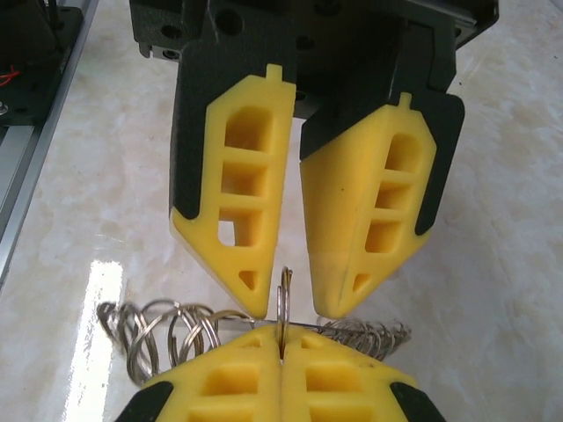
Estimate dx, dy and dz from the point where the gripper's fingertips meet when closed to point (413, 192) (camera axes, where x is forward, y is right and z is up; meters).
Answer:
(0.005, 0.037, 0.042)

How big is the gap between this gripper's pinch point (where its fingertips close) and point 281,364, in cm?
2.3

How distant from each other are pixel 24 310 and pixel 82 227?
2.72 inches

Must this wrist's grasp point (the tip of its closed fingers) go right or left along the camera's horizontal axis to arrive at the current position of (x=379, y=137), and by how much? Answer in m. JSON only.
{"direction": "right", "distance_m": 0.025}

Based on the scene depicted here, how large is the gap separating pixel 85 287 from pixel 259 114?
0.223 m

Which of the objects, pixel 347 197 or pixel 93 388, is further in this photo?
pixel 93 388

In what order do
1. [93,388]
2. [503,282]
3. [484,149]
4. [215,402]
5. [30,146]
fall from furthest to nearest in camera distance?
[484,149] > [30,146] > [503,282] > [93,388] > [215,402]

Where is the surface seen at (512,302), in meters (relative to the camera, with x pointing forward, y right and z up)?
(0.267, 0.180, -0.069)

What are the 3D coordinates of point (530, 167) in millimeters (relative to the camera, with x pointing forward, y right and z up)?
(352, 255, 49)

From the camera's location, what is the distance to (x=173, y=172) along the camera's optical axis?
0.079m

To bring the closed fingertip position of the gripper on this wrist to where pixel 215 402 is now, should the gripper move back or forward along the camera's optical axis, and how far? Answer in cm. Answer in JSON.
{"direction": "back", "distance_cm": 3.4}

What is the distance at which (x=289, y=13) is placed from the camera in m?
0.084

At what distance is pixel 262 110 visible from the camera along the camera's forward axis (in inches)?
3.18

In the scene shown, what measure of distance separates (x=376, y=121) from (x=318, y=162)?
35mm

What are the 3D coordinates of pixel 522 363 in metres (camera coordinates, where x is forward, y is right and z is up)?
(0.242, 0.170, -0.105)

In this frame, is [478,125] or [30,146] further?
[478,125]

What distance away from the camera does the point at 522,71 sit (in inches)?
17.67

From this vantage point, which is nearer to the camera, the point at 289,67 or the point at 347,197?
the point at 289,67

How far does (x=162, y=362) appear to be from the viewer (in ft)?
0.722

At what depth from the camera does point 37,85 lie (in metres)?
0.339

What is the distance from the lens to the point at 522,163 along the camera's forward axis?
1.162ft

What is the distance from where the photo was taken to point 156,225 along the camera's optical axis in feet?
0.905

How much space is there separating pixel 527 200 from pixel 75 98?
0.456 m

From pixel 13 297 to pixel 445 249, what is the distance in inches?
12.87

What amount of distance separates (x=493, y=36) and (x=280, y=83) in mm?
561

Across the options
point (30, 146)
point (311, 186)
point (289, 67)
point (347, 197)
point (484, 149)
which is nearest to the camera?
point (289, 67)

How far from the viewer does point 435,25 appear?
90mm
